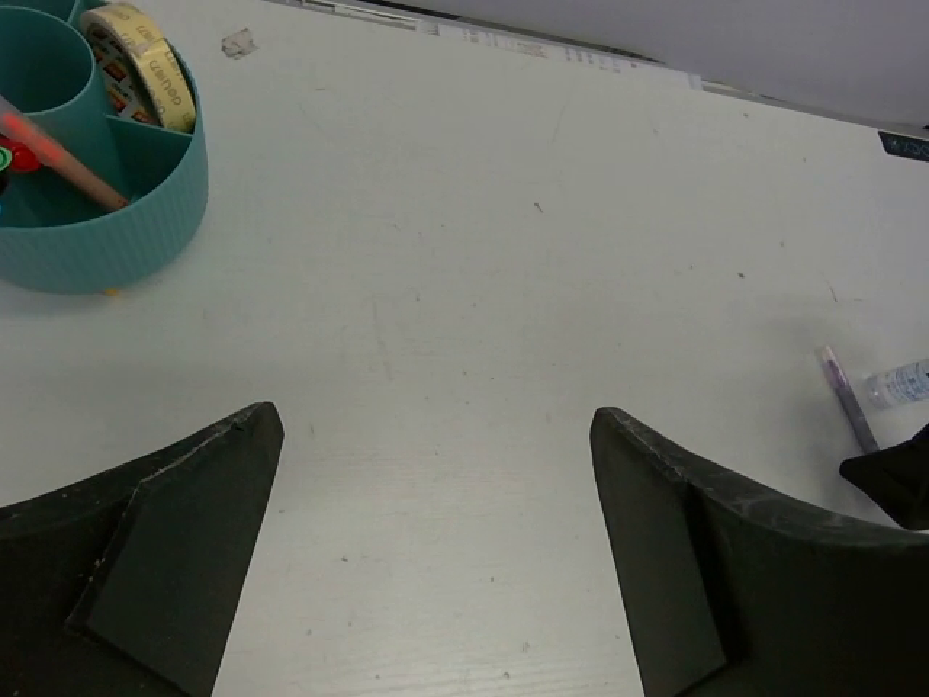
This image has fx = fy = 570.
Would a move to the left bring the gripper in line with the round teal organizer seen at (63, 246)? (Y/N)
Y
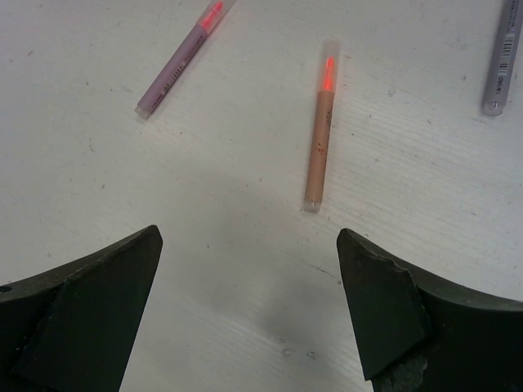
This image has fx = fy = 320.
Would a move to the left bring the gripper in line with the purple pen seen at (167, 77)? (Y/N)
Y
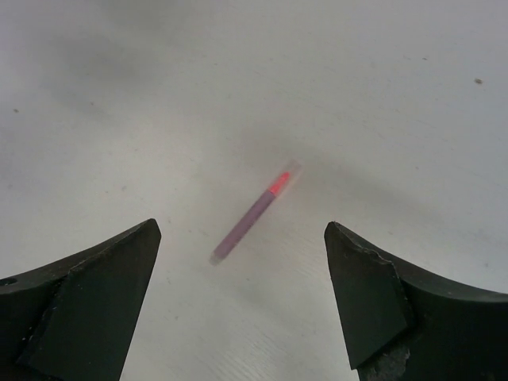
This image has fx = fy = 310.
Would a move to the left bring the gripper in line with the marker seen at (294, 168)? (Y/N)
N
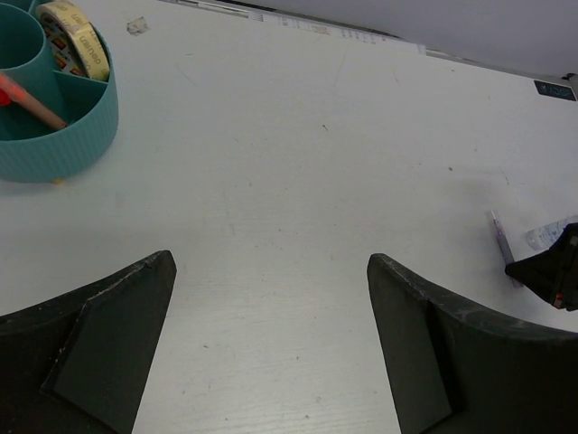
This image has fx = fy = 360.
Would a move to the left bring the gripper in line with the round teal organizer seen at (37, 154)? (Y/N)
Y
